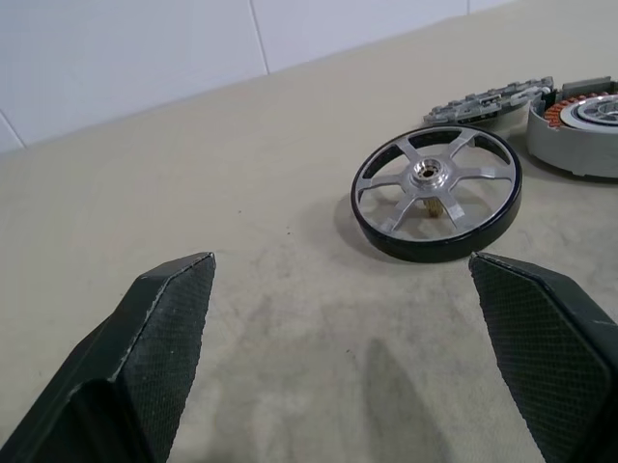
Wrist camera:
The distance from the camera to the spot at pixel <294, 401> is 15 cm.
The distance from the camera to the spot at pixel <140, 105> is 58 cm.
The distance from the camera to the spot at pixel <323, 311> is 18 cm.
